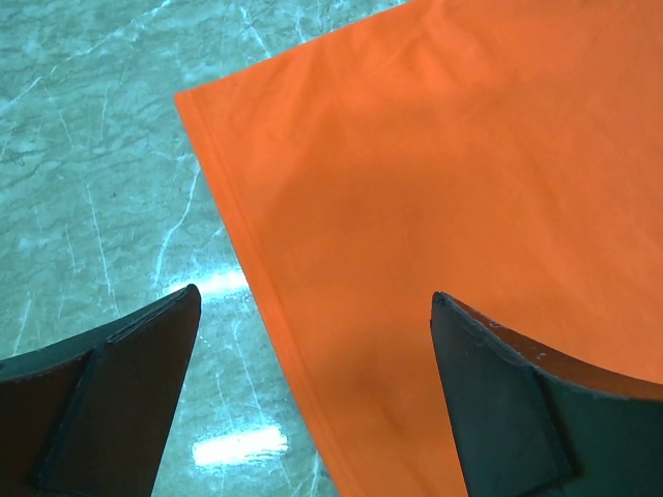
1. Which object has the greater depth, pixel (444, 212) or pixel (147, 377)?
pixel (444, 212)
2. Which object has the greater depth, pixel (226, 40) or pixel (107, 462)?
pixel (226, 40)
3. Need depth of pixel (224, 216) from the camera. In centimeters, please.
31.4
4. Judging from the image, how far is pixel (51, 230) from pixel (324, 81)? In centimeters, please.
24.5
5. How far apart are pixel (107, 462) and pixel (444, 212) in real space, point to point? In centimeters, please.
27.8
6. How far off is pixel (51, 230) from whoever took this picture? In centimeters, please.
31.1
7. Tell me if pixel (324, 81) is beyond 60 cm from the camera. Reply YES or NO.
NO.
